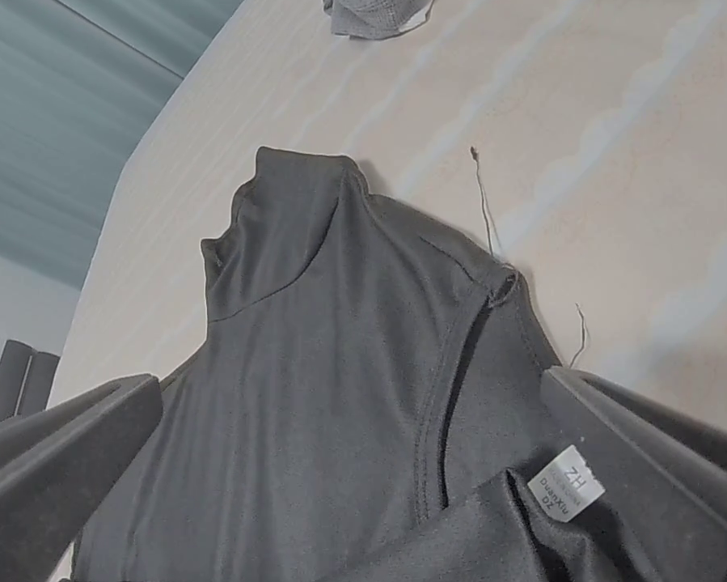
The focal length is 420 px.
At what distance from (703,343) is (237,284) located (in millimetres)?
308

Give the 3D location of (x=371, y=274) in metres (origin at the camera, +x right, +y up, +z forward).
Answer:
(0.005, 0.009, 0.234)

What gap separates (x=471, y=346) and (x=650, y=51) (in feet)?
0.511

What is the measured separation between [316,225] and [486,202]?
0.401ft

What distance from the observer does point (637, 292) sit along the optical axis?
140mm

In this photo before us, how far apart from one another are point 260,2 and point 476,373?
0.935m

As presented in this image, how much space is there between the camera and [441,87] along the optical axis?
0.245 m

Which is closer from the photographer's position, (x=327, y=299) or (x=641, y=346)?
(x=641, y=346)

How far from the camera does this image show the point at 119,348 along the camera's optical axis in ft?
1.836

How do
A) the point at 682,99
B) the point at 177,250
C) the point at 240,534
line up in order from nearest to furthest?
the point at 682,99 < the point at 240,534 < the point at 177,250

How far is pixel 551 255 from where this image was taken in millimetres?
169

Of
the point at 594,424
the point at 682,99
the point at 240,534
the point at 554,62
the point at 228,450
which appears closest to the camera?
the point at 594,424

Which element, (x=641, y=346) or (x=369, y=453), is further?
(x=369, y=453)

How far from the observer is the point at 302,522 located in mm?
212

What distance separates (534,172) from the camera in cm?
18.3

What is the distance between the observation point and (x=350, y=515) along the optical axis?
0.194 metres

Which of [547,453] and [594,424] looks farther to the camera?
[547,453]

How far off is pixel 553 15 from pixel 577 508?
0.775 feet

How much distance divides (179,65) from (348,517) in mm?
1655

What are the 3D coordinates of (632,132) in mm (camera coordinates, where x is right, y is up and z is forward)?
(115, 60, 150)

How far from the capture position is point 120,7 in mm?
1102

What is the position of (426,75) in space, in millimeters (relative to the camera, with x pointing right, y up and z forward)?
(45, 144, 259)

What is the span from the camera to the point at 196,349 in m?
0.375
